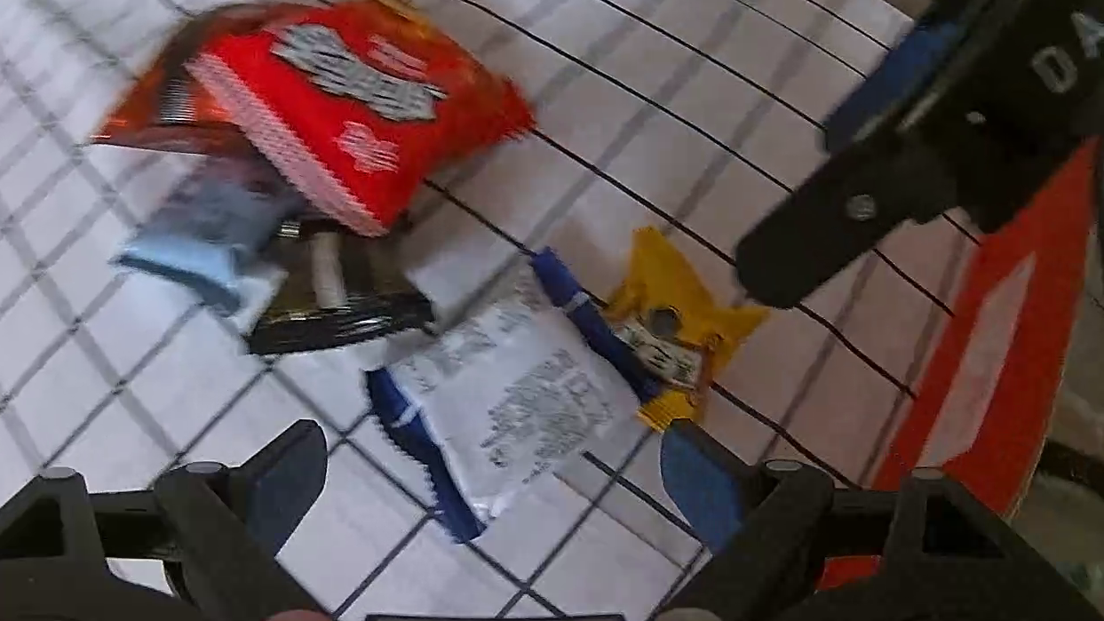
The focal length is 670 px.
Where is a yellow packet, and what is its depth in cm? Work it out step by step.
Location: (662, 311)
Endpoints: (611, 299), (718, 371)
Span in the image = sqrt((718 - 611)^2 + (371 - 299)^2) = 129 px
Real span ≈ 4.2 cm
Depth = focal length * real span / span in the image = 670 * 4.2 / 129 = 21.8 cm
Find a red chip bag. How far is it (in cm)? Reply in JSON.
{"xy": [356, 95], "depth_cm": 22.2}
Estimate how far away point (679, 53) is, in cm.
29.5
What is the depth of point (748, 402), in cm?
21.7
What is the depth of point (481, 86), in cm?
24.8
